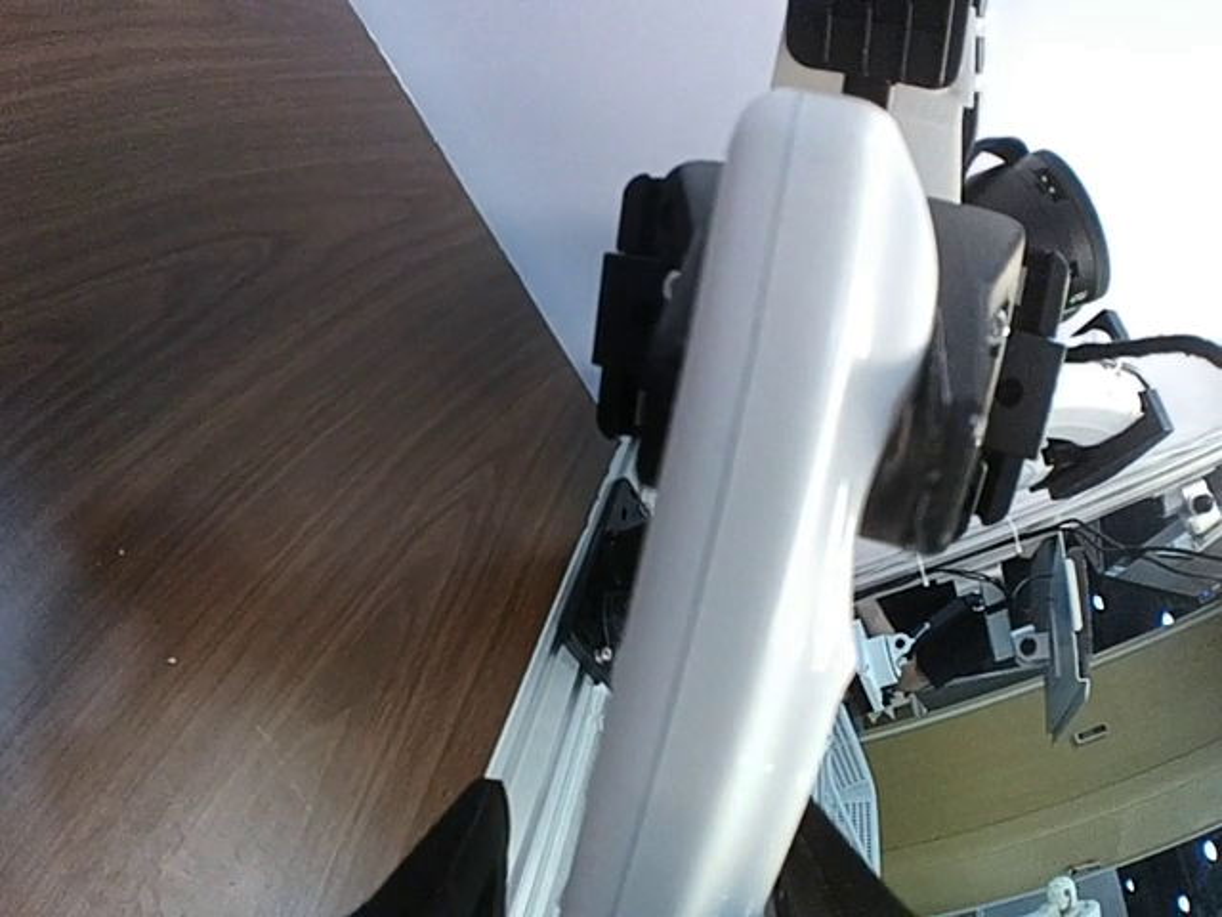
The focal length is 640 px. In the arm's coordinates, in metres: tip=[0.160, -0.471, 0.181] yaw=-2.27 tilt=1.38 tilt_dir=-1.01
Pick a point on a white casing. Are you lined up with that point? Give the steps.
White casing: pixel (816, 295)
Going straight down, the gripper lands at: (189, 828)
Gap right in the picture ≈ -0.061 m (measured parallel to the ground, though from here the point appears right of the landing spot)
Gap up in the picture ≈ 0.015 m
Picture right, in the arm's axes = (cos(yaw), sin(yaw)) = (cos(-2.27), sin(-2.27)) = (-0.644, -0.765)
Picture up, in the arm's axes = (-sin(yaw), cos(yaw)) = (0.765, -0.644)
Move = gap right × picture right + gap up × picture up = -0.061 × (-0.644, -0.765) + 0.015 × (0.765, -0.644) = (0.051, 0.037) m
Target = tip + move = (0.160, -0.471) + (0.051, 0.037) = (0.211, -0.434) m
Distance to move = √(0.051² + 0.037²) = 0.063 m
Lined up (within 0.02 m)? 0.063 ≥ 0.02, so no
